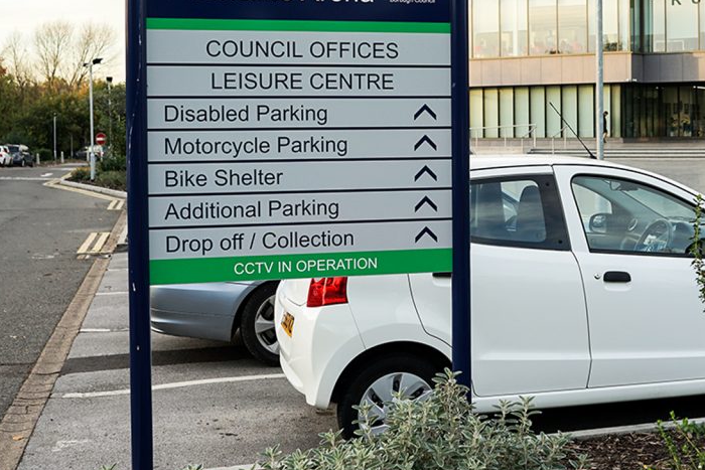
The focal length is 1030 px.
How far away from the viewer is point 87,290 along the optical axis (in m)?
13.1

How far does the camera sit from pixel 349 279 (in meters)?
5.81

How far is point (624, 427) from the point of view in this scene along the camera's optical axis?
5.76 meters

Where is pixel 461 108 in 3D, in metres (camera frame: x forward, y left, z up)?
(4.69, -0.49, 0.57)

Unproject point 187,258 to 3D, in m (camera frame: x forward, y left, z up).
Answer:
(4.25, 0.68, -0.10)

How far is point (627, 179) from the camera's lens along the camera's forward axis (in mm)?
6427

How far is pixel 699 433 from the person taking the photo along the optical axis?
4.02m

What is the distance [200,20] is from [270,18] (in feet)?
1.00

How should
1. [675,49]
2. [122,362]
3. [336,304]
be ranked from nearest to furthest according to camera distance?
[336,304] < [122,362] < [675,49]

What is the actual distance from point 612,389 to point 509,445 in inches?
99.2

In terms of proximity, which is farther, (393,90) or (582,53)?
(582,53)

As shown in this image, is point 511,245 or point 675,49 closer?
point 511,245

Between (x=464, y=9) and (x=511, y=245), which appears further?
(x=511, y=245)

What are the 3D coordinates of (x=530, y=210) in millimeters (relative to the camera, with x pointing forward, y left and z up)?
(6183, -1046, 144)

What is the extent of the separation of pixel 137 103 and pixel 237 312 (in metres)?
4.42

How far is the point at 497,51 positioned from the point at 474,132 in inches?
187

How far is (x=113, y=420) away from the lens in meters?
6.89

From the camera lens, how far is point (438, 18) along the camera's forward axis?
4645 millimetres

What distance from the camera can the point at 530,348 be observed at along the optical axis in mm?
5963

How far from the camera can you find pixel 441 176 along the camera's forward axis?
4.68 meters

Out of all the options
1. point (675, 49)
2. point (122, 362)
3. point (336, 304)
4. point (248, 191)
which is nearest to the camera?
point (248, 191)

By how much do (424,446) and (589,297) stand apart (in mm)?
2640

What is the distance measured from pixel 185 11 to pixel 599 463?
9.45ft
